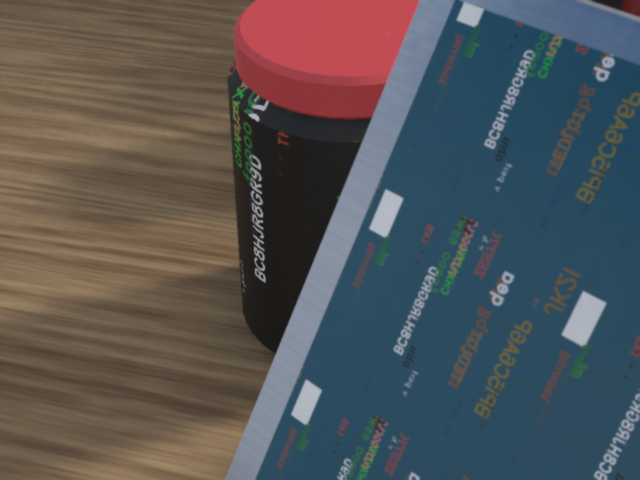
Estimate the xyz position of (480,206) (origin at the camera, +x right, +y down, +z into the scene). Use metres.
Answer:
(0.036, -0.008, 0.198)

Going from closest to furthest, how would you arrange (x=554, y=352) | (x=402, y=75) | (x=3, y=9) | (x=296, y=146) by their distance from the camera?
(x=554, y=352), (x=402, y=75), (x=296, y=146), (x=3, y=9)

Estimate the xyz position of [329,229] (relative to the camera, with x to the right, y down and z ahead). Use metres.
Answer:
(0.002, -0.003, 0.221)

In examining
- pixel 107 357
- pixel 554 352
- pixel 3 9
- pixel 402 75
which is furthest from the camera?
pixel 3 9

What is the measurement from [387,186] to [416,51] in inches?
1.28

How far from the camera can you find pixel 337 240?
0.219m

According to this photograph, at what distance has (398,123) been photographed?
210 mm

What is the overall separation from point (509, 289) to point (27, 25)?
0.466 m

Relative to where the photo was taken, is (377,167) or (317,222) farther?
(317,222)

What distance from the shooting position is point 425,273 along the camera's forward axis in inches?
8.07

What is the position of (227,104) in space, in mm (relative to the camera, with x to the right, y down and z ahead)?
(-52, -77, 498)

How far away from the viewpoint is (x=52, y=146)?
464 mm

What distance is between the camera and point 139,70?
20.72 inches

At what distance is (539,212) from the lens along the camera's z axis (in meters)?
0.190

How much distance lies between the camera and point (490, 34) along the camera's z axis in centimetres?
19.7

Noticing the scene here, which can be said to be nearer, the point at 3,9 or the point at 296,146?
the point at 296,146

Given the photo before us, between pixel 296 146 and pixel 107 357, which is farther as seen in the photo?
pixel 107 357

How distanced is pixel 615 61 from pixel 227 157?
29.7cm

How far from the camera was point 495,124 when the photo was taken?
19.6cm

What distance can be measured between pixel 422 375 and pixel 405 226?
35mm

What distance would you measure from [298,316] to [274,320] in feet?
0.355

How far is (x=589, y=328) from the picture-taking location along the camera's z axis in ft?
0.603

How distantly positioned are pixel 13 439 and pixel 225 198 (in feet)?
0.521
